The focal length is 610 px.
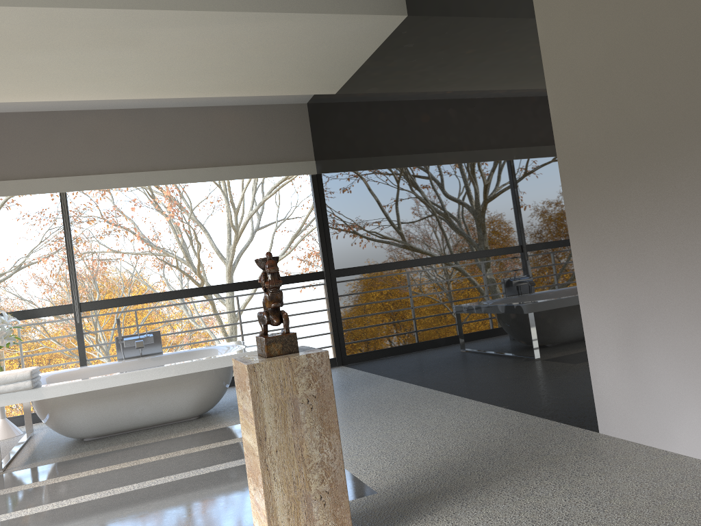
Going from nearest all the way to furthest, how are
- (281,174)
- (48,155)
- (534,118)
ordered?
(534,118) → (48,155) → (281,174)

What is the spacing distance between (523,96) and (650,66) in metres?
0.85

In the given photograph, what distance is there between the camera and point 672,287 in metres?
2.54

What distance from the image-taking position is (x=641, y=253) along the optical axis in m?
2.67

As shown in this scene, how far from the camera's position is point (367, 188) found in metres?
5.53

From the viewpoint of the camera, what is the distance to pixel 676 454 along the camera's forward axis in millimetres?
2601

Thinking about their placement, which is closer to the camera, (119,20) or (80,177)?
(119,20)

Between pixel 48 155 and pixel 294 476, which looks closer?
pixel 294 476

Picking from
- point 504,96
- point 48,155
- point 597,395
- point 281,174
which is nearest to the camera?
point 597,395

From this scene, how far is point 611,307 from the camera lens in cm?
287

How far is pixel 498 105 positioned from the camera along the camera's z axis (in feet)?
11.5

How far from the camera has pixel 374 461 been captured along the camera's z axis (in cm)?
309

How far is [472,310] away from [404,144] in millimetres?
1444

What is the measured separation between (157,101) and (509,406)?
4.55m

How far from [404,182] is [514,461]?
2544 millimetres

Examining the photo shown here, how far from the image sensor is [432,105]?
13.9ft

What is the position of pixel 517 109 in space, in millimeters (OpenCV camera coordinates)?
(925, -816, 3356)

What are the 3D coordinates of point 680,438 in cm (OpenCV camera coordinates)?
(141, 77, 259)

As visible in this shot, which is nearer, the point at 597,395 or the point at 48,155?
the point at 597,395

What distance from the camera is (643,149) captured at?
102 inches

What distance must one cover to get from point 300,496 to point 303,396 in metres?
0.33

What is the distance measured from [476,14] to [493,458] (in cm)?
252

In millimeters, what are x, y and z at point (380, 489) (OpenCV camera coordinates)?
(134, 1024, 2675)
